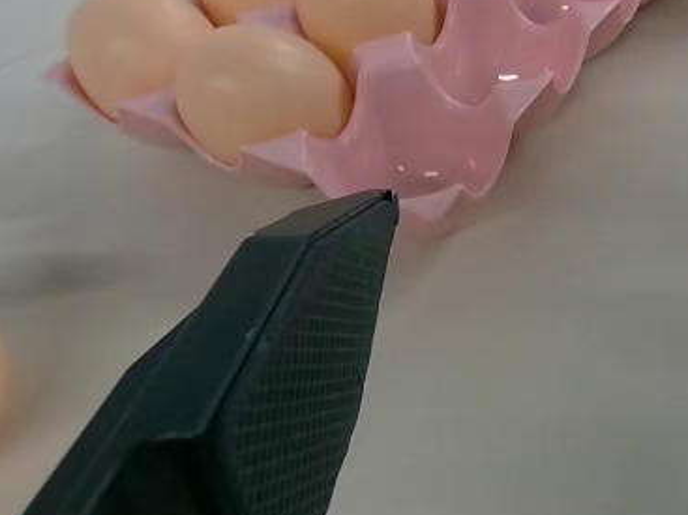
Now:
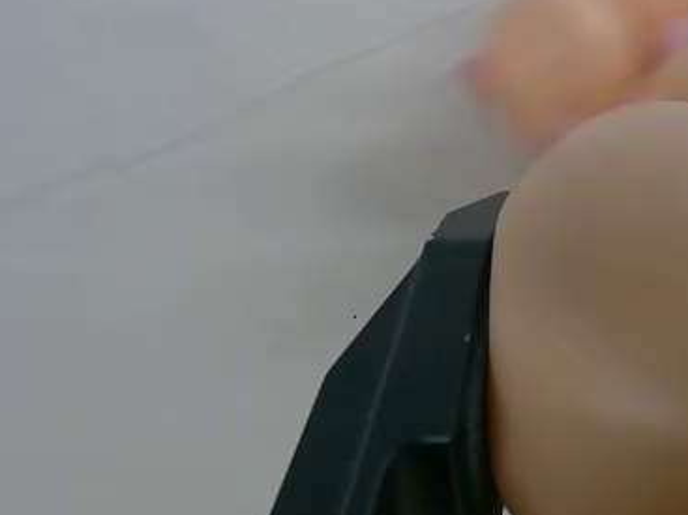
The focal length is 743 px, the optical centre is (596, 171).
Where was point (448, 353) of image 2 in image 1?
on the gripper
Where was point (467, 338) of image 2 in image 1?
on the gripper
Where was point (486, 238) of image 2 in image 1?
on the gripper
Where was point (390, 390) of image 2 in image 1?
on the gripper
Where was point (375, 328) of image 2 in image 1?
on the gripper
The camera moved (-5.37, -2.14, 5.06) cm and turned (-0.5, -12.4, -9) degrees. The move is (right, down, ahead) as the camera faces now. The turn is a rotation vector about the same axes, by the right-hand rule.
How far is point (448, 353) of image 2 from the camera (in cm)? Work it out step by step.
In image 1: it moves with the camera, so can't triangulate
Estimated depth ≈ 6.2 cm
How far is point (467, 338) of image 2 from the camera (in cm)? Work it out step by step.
In image 1: it moves with the camera, so can't triangulate
Estimated depth ≈ 6.3 cm
